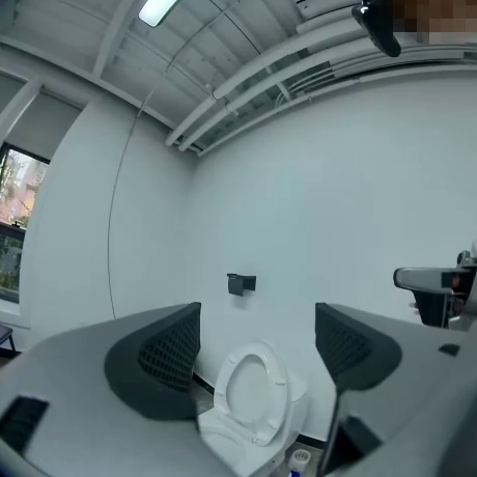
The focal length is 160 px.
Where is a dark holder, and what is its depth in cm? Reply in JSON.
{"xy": [237, 283], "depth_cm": 94.8}
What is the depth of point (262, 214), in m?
1.116
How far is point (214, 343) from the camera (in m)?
1.059
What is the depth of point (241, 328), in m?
0.962
